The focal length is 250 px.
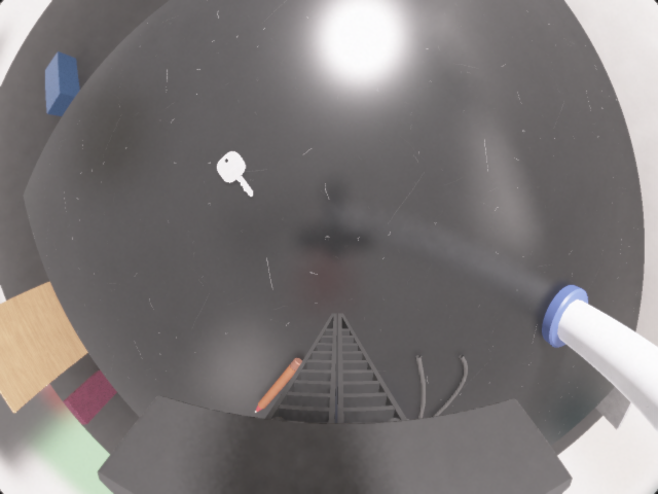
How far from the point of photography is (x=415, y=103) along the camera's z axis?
20.2 cm

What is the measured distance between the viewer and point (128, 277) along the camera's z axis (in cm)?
24.5

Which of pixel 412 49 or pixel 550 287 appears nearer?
pixel 412 49

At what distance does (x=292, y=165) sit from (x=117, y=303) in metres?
0.30

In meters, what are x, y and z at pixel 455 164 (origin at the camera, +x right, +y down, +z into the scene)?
(0.121, -0.079, 0.212)

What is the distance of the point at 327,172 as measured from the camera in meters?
0.22

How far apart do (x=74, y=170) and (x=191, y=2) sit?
273 millimetres

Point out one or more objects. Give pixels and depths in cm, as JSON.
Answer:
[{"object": "key", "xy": [233, 170], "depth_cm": 21.6}, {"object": "pen", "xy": [279, 384], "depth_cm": 25.5}]

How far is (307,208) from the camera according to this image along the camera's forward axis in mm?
225

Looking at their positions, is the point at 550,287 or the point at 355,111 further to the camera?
the point at 550,287

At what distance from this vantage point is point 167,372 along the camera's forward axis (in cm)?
27.4

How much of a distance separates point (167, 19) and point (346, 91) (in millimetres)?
260

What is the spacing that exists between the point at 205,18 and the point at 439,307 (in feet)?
1.37

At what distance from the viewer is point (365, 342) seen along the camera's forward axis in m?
0.25

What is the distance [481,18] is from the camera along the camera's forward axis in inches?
6.73

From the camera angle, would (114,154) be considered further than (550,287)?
No

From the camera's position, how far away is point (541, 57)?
0.17 m

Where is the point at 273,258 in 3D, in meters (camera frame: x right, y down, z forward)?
(-0.052, 0.011, 0.235)
